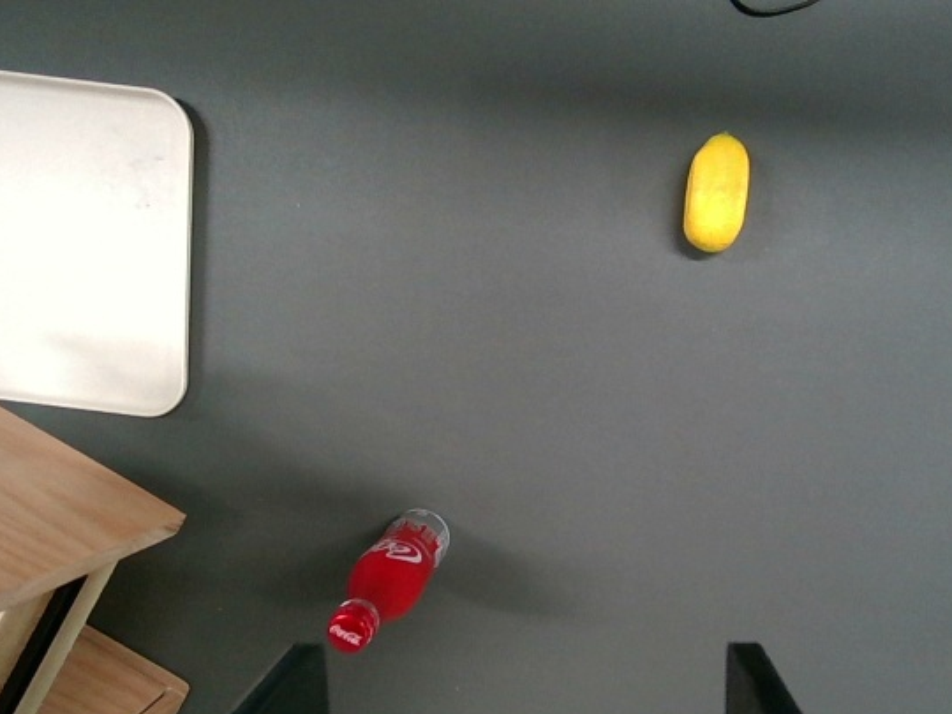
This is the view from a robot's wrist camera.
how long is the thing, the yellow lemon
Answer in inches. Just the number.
3.6
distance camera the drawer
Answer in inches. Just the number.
14.4
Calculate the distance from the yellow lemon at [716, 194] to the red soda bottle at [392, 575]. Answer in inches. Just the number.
14.5
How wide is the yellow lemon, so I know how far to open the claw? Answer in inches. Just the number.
1.9
